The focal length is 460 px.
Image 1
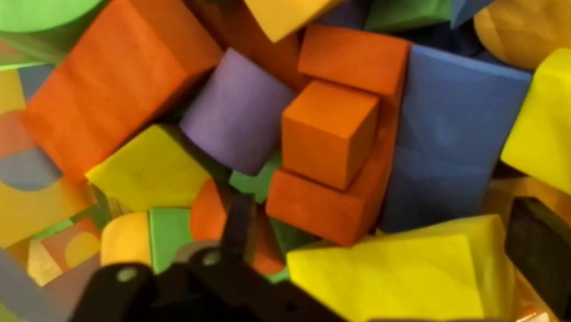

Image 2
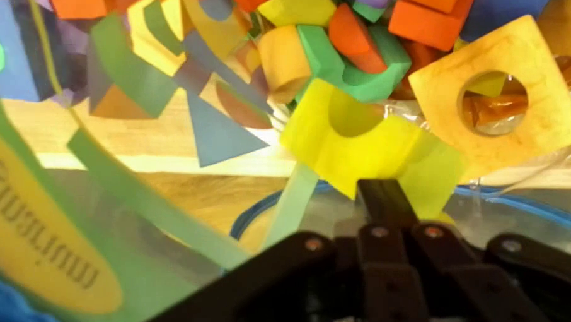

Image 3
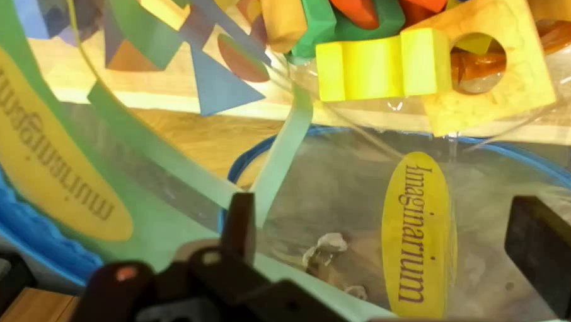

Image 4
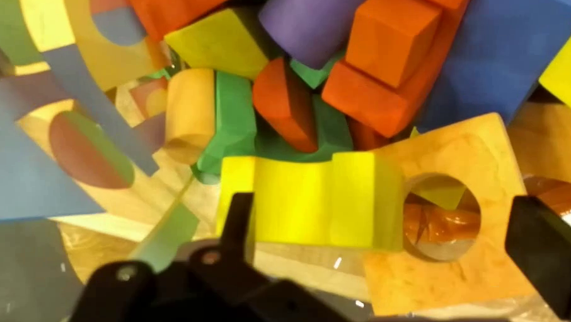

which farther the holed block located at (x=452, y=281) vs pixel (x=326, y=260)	Pixel (x=326, y=260)
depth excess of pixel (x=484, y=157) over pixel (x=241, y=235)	2.4 in
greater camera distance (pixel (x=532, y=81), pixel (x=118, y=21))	Pixel (x=118, y=21)
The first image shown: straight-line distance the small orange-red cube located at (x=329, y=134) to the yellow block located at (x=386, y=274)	2.1 in
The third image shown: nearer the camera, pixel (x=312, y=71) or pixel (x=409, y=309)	Pixel (x=409, y=309)
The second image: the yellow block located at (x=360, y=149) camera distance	7.1 in
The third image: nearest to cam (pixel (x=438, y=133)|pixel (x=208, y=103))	Pixel (x=208, y=103)
